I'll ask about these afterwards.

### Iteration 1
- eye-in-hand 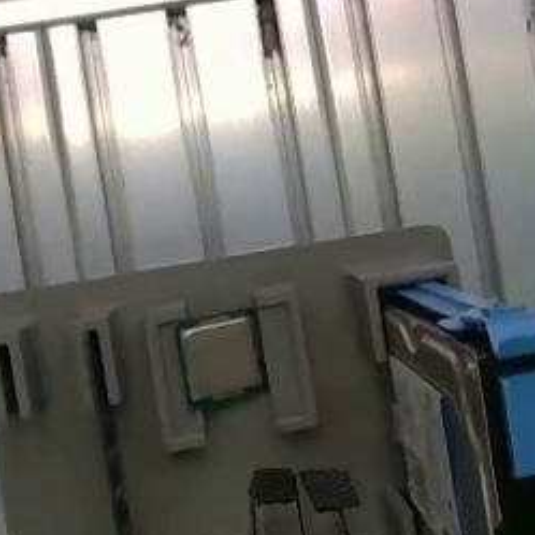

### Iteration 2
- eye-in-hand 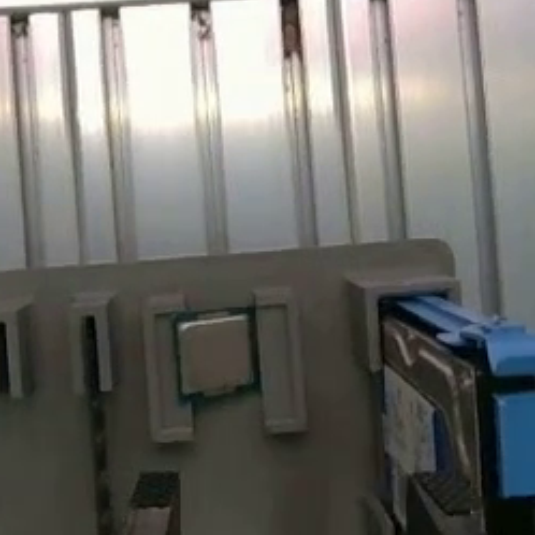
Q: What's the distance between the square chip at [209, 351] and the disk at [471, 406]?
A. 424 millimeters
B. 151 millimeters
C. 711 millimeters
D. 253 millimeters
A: B.
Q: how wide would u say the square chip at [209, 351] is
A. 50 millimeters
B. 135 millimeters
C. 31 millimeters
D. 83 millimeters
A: C.
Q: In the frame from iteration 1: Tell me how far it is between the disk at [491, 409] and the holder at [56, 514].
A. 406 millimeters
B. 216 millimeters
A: B.
